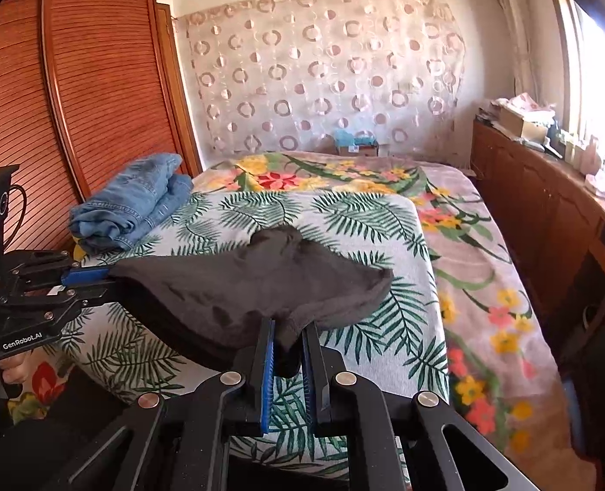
What is the distance between the camera and the surface at (504, 218)?
1.25 m
Give me the range from the camera to the surface at (210, 48).
1.60 m
how much deeper in the frame is the surface at (225, 73) than the surface at (295, 222)
1.28 m
